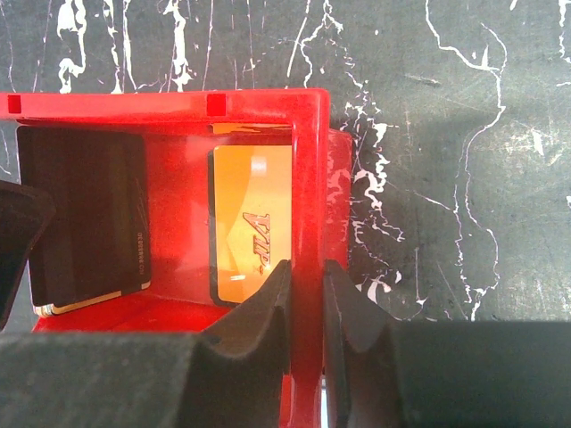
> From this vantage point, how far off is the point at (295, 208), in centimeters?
About 12.0cm
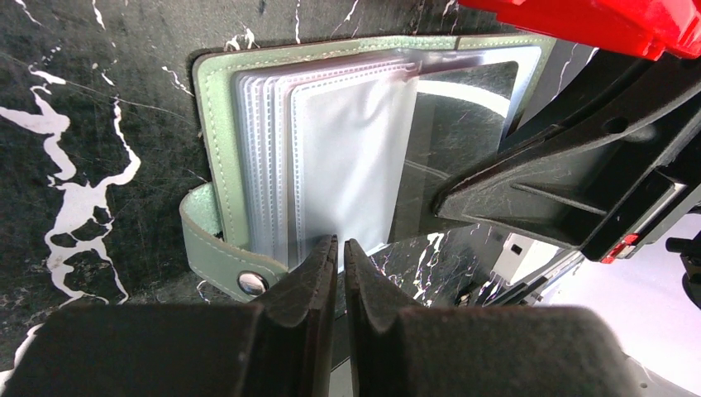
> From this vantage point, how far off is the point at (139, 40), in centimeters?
About 8.9cm
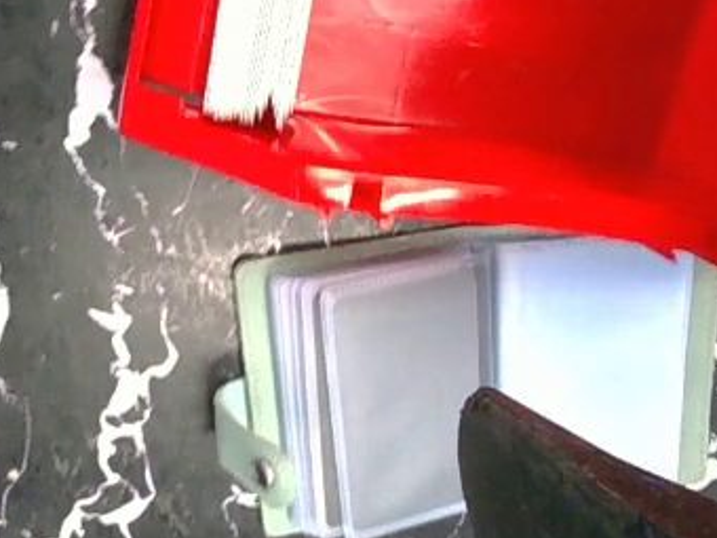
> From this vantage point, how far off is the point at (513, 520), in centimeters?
About 12.8cm
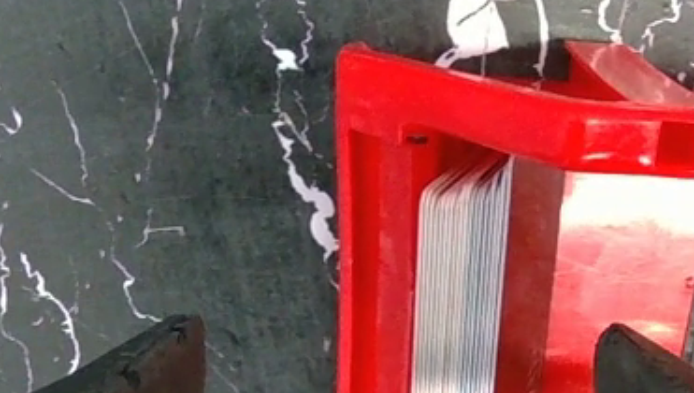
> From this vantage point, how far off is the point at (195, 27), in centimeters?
About 19.6cm
